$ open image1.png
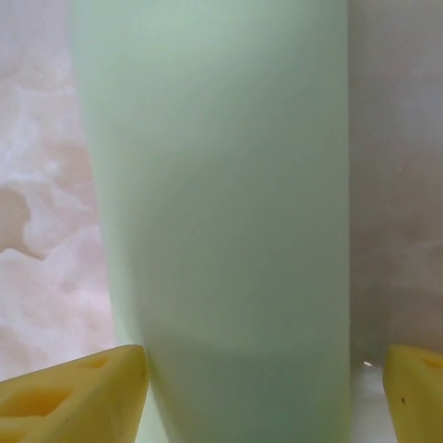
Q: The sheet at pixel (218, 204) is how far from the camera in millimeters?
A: 86
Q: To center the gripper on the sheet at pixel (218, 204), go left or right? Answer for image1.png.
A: left
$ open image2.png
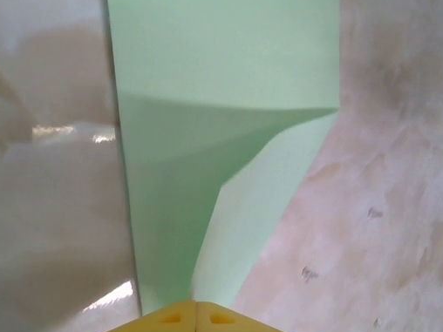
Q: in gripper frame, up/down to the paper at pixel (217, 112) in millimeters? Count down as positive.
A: -46
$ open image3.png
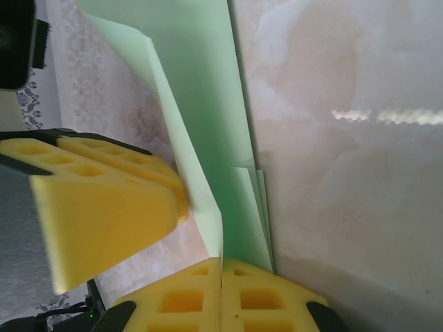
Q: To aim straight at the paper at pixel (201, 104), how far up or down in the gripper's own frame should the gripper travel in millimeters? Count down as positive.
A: -53
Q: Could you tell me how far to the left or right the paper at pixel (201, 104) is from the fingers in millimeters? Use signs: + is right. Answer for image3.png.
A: -7
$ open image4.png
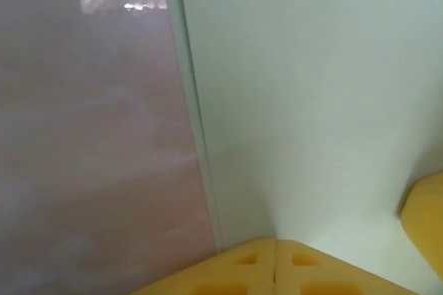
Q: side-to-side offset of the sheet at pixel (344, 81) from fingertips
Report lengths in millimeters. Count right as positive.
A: +15
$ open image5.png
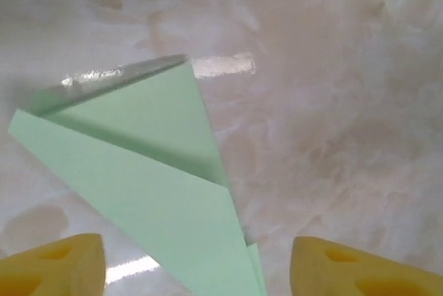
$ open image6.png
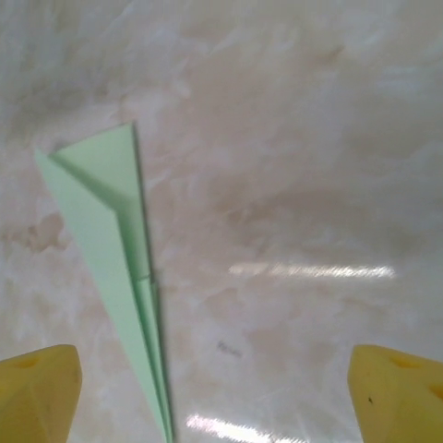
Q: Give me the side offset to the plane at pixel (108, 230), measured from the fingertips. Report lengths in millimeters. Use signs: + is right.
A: -67
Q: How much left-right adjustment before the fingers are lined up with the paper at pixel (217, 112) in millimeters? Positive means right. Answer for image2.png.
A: +7
